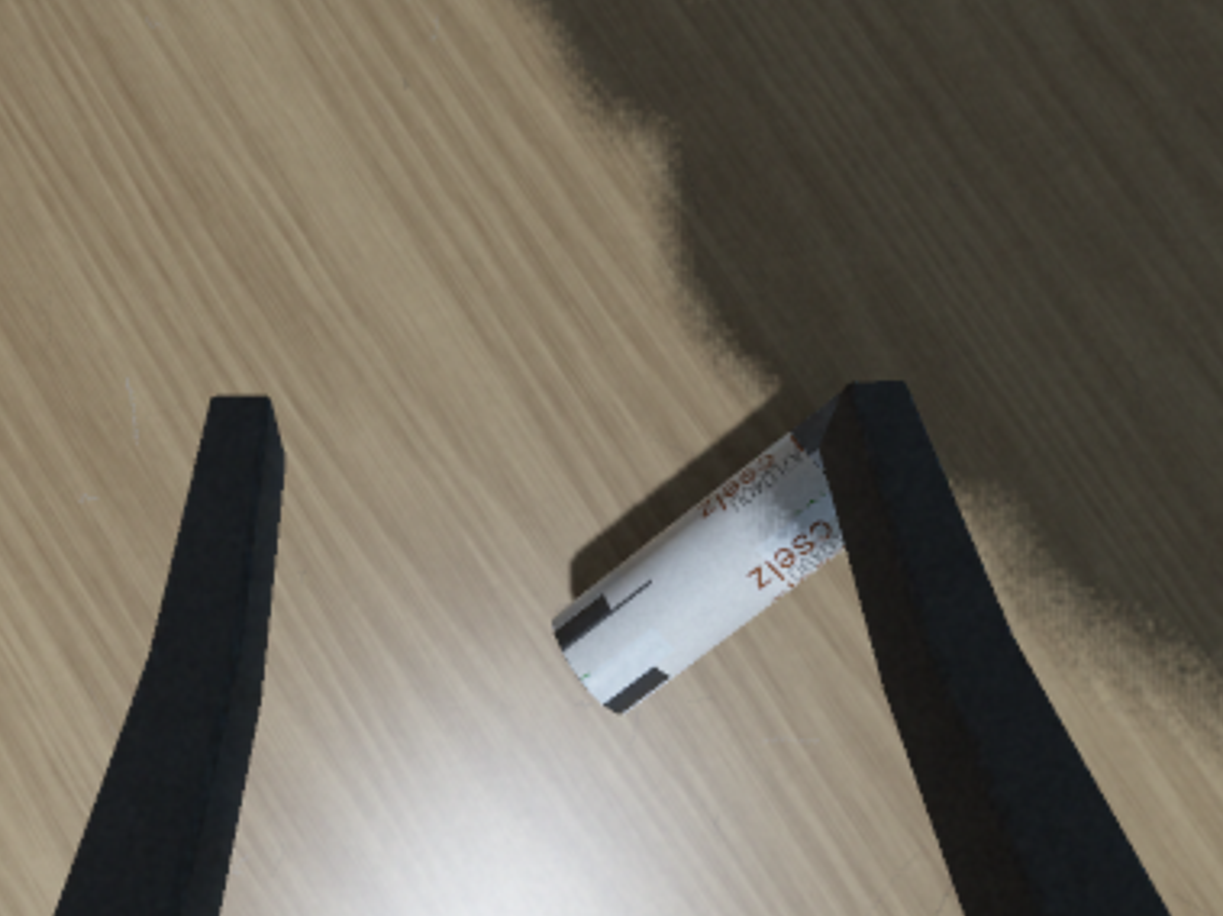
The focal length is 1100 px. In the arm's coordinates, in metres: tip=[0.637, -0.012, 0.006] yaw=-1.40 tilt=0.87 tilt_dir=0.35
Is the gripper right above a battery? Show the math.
Battery: pixel (705, 572)
Going straight down, the gripper lands at: (614, 361)
Gap right in the picture ≈ 0.016 m
Gap up in the picture ≈ -0.034 m
Picture right, in the arm's axes = (cos(yaw), sin(yaw)) = (cos(-1.40), sin(-1.40)) = (0.170, -0.985)
Picture up, in the arm's axes = (-sin(yaw), cos(yaw)) = (0.985, 0.170)
Move = gap right × picture right + gap up × picture up = 0.016 × (0.170, -0.985) + (-0.034) × (0.985, 0.170) = (-0.031, -0.022) m
Goal = tip + move = (0.637, -0.012) + (-0.031, -0.022) = (0.606, -0.034) m
Length of the move = √((-0.031)² + (-0.022)²) = 0.038 m
Lined up (within 0.02 m)? 0.038 ≥ 0.02, so no
